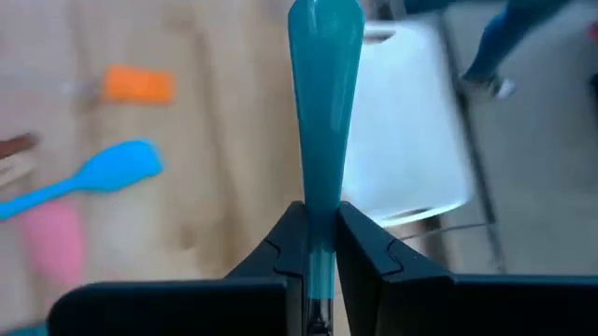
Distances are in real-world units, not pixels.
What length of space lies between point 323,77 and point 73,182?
286 millimetres

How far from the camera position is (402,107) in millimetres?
365

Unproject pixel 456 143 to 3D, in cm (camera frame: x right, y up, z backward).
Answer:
(16.9, 2.4, -32.2)

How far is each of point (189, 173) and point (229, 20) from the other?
0.18 meters

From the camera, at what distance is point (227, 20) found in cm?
34.6

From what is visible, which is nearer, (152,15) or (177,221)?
(177,221)

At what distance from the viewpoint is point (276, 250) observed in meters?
0.07

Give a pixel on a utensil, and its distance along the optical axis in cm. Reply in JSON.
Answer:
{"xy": [322, 104], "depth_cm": 8.0}

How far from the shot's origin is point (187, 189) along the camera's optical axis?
304 millimetres

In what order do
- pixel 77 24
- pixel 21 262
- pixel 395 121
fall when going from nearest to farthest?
1. pixel 21 262
2. pixel 77 24
3. pixel 395 121

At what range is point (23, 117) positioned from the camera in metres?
0.27

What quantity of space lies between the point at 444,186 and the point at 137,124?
12.44 inches

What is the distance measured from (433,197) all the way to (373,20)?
0.811 ft

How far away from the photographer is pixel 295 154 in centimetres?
34.9

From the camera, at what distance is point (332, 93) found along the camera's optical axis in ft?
0.26

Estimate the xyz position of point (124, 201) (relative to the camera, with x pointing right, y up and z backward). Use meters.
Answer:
(-0.162, -0.033, -0.285)

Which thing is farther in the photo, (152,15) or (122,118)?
(152,15)

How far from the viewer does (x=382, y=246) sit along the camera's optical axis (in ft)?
0.24
